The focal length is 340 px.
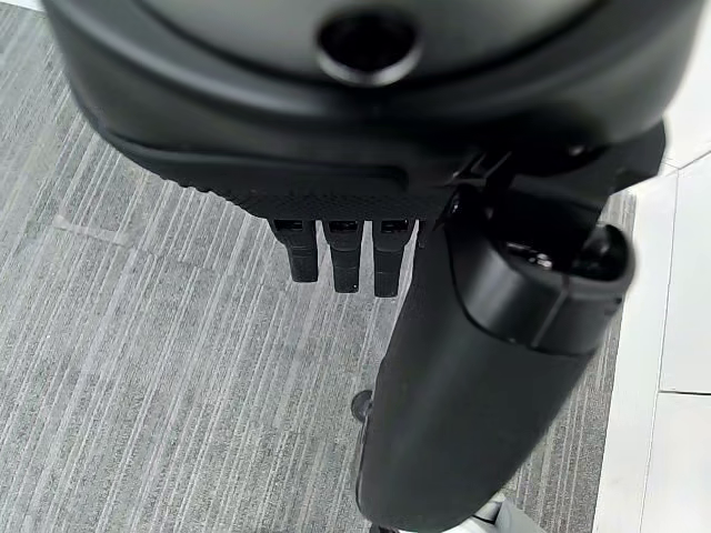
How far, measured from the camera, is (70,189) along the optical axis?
1.861 ft

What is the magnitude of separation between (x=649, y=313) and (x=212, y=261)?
0.762m

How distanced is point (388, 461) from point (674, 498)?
0.608 metres

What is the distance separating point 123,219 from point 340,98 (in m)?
0.667

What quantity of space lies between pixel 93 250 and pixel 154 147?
0.652 meters

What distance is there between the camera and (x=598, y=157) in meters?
0.059

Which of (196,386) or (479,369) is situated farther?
(196,386)

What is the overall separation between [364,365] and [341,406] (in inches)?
3.05

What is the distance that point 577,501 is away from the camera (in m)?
0.574

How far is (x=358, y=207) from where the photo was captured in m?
0.082

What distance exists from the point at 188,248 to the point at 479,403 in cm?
61.2

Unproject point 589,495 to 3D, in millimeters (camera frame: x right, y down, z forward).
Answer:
(372, 370, 578)

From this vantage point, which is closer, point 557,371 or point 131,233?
point 557,371

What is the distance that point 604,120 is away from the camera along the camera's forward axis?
5.6cm

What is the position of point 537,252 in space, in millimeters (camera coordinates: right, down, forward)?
(30, -5, 61)

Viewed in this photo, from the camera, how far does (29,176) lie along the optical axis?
0.564 metres

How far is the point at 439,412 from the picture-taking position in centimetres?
7.3

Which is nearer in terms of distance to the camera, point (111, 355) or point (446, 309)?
point (446, 309)

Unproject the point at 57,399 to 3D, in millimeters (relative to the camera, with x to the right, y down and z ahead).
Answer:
(-488, 184, 517)

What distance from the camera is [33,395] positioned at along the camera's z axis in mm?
514

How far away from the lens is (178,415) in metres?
0.544
